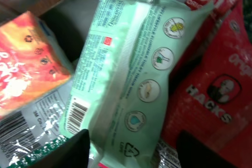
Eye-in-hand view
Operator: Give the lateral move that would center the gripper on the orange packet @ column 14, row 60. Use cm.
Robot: Best guess: 7.5 cm left.
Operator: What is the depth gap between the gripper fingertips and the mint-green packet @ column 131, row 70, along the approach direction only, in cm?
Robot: Roughly 1.2 cm.
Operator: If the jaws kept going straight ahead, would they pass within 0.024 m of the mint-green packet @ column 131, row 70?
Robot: nope
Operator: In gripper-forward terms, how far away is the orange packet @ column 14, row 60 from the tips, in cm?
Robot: 2.3 cm in the pointing direction.
